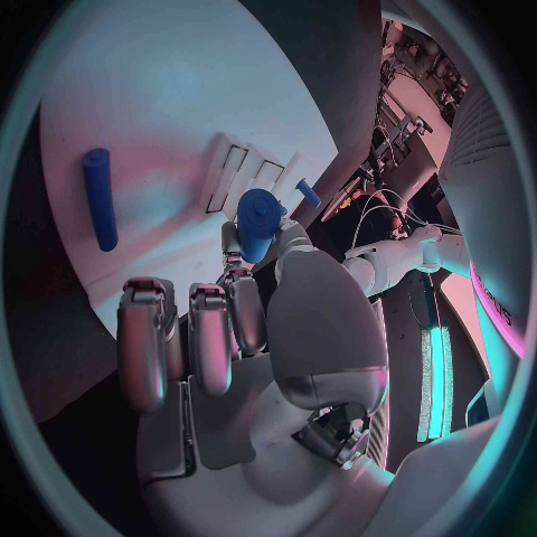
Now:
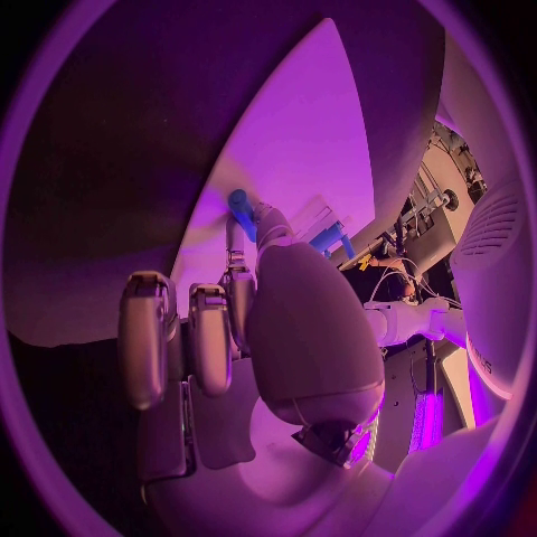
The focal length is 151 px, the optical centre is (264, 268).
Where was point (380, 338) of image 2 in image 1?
[369, 289]
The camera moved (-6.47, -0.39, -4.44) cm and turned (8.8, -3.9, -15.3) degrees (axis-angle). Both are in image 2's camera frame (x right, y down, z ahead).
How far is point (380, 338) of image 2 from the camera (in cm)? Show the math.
In image 1: (369, 289)
Lens distortion: too large to triangulate
Depth by eye ≈ 33.3 cm
